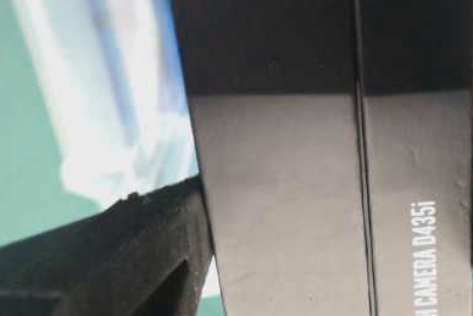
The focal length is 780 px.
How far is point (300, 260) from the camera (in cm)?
16.1
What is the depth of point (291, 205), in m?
0.155
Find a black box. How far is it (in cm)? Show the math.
Position in the image: (333, 154)
Endpoints: (196, 148), (472, 148)
Apparent size = 472 - 196 = 276 px
Physical size: about 5.3 cm
Depth = focal length * physical size / apparent size = 780 * 5.3 / 276 = 15.0 cm
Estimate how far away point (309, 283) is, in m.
0.164
